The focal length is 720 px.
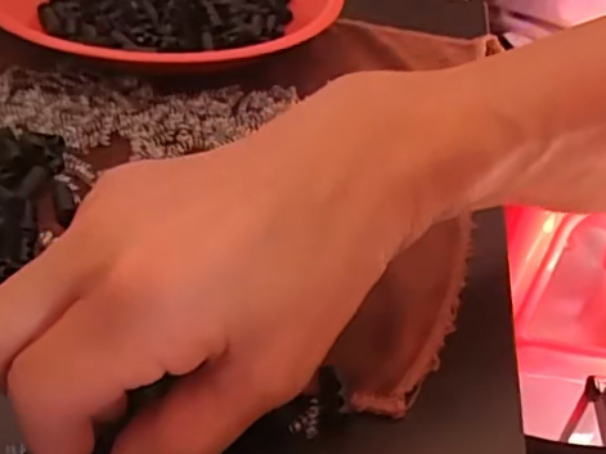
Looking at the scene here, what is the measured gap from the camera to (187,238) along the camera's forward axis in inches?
6.80

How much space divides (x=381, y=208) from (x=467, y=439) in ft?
0.573

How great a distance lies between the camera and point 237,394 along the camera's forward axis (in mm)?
189

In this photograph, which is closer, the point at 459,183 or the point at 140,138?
the point at 459,183

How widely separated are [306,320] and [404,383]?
0.072 m

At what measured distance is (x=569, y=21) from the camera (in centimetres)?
79.5

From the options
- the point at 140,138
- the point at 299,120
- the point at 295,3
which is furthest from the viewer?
the point at 295,3

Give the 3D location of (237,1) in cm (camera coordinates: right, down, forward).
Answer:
(-4.0, -13.6, 45.5)

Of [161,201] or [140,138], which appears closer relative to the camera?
[161,201]

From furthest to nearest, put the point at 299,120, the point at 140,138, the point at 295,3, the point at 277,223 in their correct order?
the point at 295,3, the point at 140,138, the point at 299,120, the point at 277,223

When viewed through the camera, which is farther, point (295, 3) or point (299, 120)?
point (295, 3)

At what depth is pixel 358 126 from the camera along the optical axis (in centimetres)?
20.6

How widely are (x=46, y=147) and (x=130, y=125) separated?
0.157 ft

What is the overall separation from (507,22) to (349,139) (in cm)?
74.9

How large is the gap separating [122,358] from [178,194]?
1.83 inches

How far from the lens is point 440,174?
20.6cm

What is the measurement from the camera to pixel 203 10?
16.08 inches

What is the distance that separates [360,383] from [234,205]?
8.9 centimetres

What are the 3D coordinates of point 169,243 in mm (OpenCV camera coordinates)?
(-32, 4, 171)

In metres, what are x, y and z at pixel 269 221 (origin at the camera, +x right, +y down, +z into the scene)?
(-0.008, -0.001, 0.182)

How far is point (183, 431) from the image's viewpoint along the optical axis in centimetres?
19.3

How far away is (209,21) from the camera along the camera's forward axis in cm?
40.9

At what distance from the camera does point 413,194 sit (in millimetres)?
203
